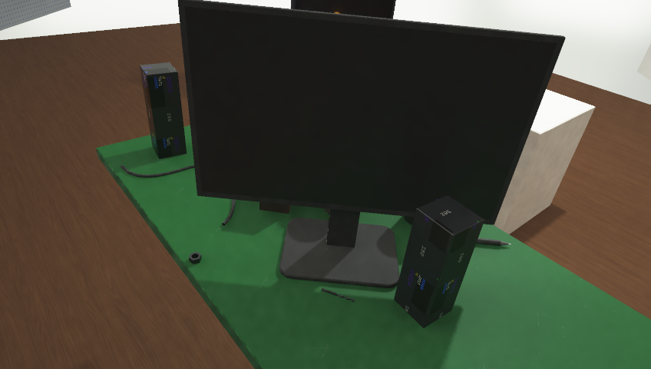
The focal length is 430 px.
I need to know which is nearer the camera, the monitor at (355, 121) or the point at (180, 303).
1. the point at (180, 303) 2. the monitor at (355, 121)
2.
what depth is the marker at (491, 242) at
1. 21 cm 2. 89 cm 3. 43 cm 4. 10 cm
2.
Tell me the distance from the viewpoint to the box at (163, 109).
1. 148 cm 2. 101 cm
2.
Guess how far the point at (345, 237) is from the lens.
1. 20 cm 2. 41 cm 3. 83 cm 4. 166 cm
3.
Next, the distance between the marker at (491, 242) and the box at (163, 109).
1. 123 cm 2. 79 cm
2.
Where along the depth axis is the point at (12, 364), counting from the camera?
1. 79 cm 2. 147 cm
2.
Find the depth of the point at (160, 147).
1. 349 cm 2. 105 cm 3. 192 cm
2.
